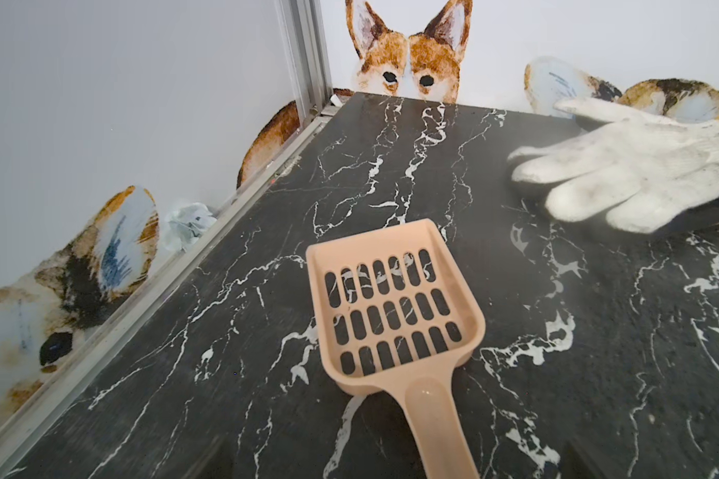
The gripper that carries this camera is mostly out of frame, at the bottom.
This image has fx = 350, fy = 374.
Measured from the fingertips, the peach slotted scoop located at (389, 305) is 0.125 metres away.
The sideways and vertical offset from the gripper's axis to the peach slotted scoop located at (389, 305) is 0.007 metres to the left and 0.033 metres down.
